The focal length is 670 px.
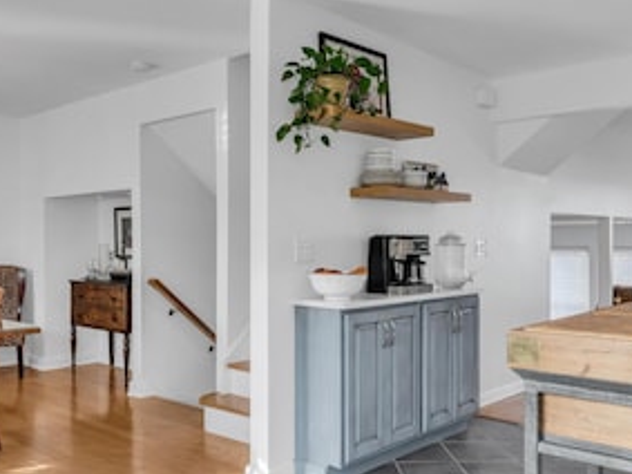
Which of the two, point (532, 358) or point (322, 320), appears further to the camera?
point (322, 320)

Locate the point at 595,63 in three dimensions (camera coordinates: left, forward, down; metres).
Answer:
(-1.90, 4.58, -1.18)

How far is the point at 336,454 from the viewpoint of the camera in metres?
3.22

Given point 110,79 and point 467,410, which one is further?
point 110,79

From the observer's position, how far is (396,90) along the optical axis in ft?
13.5

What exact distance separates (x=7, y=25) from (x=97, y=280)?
2.64 metres

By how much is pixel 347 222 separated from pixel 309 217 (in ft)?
1.09

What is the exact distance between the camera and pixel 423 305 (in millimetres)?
3675

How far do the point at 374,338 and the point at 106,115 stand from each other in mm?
3394

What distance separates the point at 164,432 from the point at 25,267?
2998 millimetres

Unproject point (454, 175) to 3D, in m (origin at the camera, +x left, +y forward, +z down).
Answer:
(-0.96, 4.65, -0.43)

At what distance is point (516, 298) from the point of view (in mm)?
5334

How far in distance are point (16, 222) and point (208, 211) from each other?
2.16m

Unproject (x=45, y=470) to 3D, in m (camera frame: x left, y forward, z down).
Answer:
(1.44, 3.52, 1.24)

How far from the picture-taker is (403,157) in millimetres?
4252

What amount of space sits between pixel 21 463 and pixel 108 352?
9.63ft

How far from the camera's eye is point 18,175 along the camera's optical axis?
6.46 m

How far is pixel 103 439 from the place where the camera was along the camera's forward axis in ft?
13.3

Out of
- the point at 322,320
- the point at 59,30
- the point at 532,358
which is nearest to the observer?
the point at 532,358

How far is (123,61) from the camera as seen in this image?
4.61m

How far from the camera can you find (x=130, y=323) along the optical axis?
542 centimetres

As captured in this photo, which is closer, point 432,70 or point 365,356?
point 365,356

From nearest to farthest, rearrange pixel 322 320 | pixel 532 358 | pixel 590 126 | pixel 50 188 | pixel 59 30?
pixel 532 358
pixel 322 320
pixel 59 30
pixel 590 126
pixel 50 188
